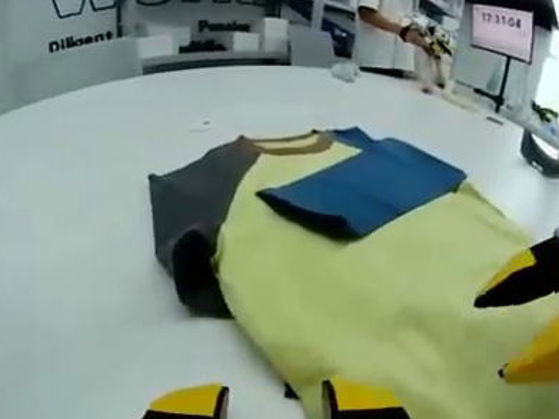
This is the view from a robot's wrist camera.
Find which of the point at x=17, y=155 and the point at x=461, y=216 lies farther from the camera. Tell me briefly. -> The point at x=17, y=155 is the farther one.
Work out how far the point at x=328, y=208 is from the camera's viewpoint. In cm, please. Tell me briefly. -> Depth: 25.7 cm.
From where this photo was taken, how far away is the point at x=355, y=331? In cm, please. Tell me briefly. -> Maybe 16.2 cm.
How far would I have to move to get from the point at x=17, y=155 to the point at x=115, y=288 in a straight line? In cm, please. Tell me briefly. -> I'd say 36.9 cm.
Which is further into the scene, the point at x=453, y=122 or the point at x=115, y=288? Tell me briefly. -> The point at x=453, y=122.
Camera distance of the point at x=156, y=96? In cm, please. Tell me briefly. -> The depth is 57.9 cm.
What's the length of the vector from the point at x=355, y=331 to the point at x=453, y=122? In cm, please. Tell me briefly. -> My estimate is 82.6 cm.
